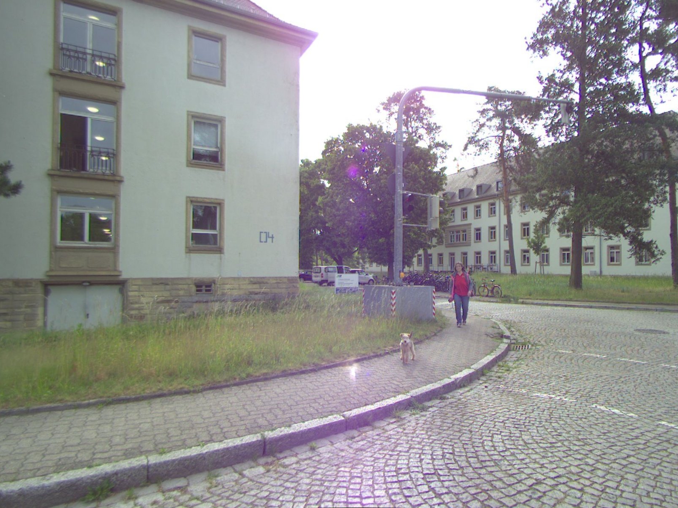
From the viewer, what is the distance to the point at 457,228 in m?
66.7

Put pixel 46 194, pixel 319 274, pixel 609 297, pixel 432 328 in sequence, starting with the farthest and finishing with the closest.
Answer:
pixel 319 274 > pixel 609 297 > pixel 46 194 > pixel 432 328

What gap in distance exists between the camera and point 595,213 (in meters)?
18.3

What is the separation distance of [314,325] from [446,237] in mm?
63413

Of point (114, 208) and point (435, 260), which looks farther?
point (435, 260)

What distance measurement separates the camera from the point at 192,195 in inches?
696

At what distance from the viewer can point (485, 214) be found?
61.5 metres

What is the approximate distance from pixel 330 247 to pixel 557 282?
32.2m

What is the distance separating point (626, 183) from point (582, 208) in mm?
5097

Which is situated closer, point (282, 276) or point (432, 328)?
point (432, 328)

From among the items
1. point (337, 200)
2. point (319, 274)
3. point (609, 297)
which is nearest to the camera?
point (609, 297)

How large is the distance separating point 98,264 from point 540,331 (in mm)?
15354

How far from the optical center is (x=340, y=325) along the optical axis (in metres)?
8.46

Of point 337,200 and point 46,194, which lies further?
point 337,200

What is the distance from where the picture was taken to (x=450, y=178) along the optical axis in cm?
7728

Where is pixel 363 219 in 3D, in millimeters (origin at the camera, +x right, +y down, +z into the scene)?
(1863, -2432, 30969)

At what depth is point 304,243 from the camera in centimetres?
5528

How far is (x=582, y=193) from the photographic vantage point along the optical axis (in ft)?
65.4

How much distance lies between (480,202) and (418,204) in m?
35.9

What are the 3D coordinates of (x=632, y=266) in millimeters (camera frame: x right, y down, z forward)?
(31189, 1290, 42761)

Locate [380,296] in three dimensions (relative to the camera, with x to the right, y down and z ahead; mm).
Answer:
(1039, 1018, 10206)

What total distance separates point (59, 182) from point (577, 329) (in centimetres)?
1760

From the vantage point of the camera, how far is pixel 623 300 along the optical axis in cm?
1765
